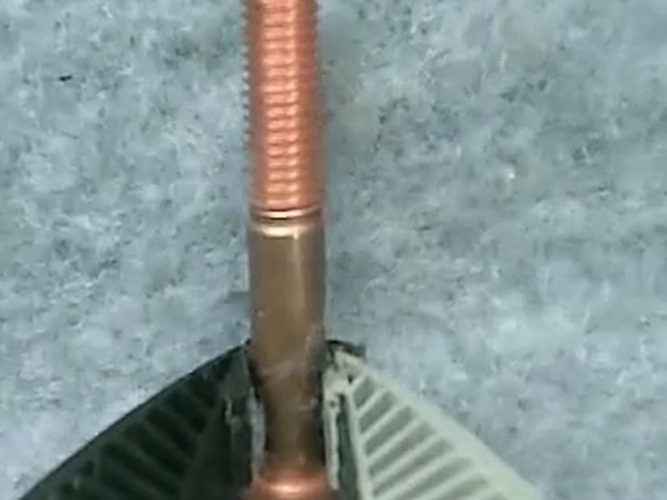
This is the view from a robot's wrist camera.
The direct distance between the copper bolt at x=283, y=169 and the spot at x=281, y=187 works out to 0.2 cm.
Measured in 3D, the distance from the spot at x=4, y=91 to the spot at x=601, y=453 is 10.1 cm.
Taking depth into account, the spot at x=613, y=399 and the spot at x=618, y=300 are 1.5 cm apart.
The scene depth at the spot at x=618, y=300 is 12.5 cm.
Between the spot at x=613, y=399 and the copper bolt at x=283, y=169, the one more in the foreground is the copper bolt at x=283, y=169.
Seen from the camera, the spot at x=20, y=140 lies at a depth of 12.7 cm.
